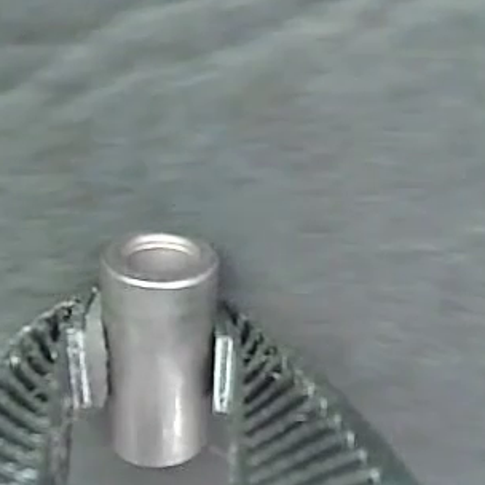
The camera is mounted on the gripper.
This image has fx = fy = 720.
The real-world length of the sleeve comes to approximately four centimetres.
